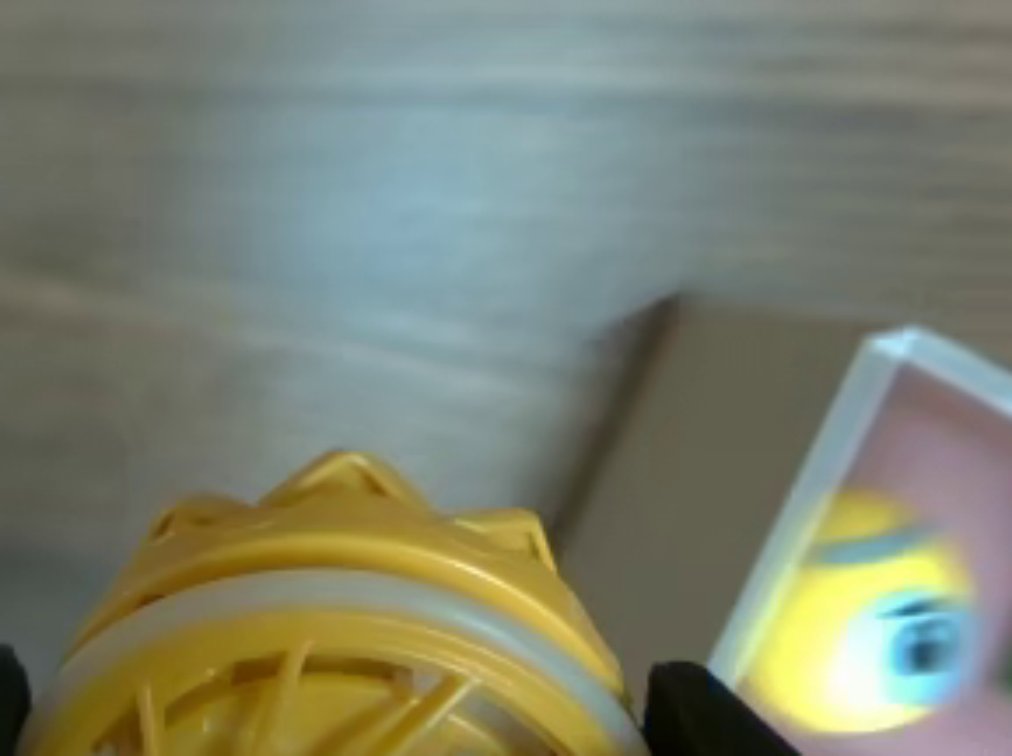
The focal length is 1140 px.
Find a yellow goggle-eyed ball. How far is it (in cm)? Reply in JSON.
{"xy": [859, 652], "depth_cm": 24.6}
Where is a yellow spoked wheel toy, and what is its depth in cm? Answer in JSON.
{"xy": [330, 750], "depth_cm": 8.1}
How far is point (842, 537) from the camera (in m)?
0.249
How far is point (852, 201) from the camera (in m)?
0.298
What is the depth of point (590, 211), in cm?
29.0
